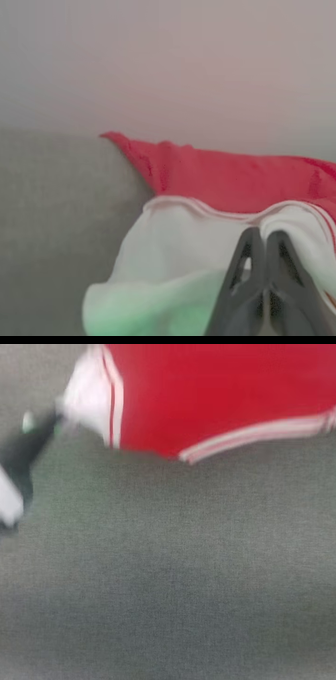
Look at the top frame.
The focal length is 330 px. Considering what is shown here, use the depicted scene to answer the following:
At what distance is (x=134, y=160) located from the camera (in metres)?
0.309

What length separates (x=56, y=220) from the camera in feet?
0.834

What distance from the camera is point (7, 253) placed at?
0.228m

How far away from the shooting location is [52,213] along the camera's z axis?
257mm

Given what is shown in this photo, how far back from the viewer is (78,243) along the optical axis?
24.6 centimetres

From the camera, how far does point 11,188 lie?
0.261 metres

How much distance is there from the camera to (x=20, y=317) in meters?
0.205

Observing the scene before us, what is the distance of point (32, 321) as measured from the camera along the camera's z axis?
0.205 metres

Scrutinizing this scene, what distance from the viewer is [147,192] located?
0.978ft
